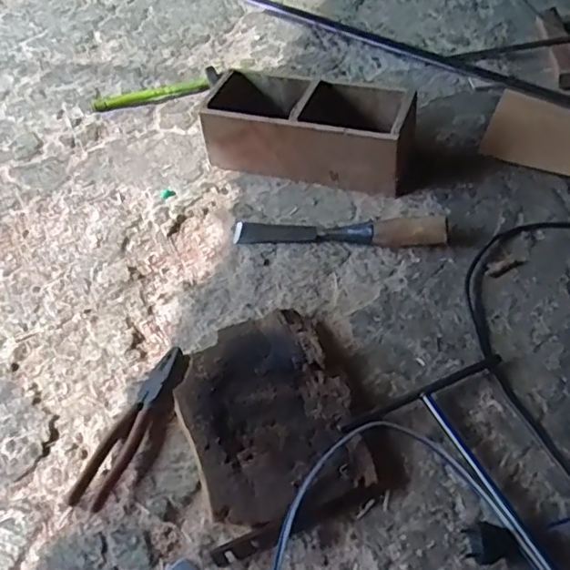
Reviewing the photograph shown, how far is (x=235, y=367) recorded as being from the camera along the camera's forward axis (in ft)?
2.19

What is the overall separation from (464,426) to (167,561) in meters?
0.32

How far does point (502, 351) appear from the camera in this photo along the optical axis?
68.0cm

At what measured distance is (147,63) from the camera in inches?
47.90

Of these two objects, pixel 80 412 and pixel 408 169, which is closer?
pixel 80 412

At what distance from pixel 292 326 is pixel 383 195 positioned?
0.28 metres

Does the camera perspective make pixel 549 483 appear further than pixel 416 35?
No

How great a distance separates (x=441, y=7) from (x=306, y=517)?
3.473 feet

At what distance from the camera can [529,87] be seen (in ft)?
3.31

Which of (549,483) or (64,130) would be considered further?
(64,130)

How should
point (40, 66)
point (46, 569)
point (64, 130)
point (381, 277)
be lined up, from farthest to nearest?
point (40, 66)
point (64, 130)
point (381, 277)
point (46, 569)

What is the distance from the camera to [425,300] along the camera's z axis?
0.74m

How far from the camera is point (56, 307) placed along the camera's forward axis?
80.0 centimetres

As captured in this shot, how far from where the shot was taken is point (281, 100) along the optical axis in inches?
37.25

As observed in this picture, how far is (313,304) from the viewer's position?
75.6cm

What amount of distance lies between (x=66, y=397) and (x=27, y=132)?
572 mm

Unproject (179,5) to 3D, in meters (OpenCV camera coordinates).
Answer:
(-0.235, -0.624, 1.359)

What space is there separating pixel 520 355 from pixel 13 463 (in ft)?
1.86

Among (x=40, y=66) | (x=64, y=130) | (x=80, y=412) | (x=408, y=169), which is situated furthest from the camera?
(x=40, y=66)

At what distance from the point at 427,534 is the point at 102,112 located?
35.46 inches

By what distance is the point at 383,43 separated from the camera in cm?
114.8

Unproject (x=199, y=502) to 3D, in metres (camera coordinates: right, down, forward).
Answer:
(-0.084, 0.214, 0.600)

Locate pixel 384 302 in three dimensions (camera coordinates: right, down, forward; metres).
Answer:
(0.122, 0.022, 0.744)
